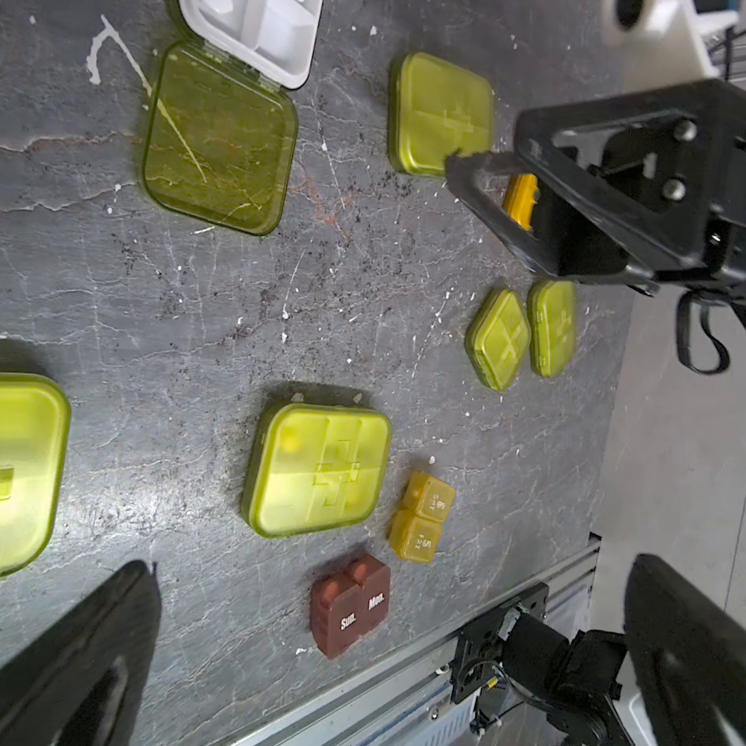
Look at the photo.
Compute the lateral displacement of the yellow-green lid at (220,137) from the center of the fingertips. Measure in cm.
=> 8.0 cm left.
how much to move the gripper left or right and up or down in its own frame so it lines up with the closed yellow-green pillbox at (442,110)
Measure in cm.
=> 3.4 cm right, then 6.1 cm up.
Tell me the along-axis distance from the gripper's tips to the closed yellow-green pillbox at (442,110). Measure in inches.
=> Roughly 10.9 in.
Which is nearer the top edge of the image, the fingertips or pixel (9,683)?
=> The fingertips.
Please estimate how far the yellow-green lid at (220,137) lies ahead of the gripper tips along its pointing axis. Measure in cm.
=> Roughly 17.3 cm.
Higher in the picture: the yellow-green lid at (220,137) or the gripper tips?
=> The yellow-green lid at (220,137).
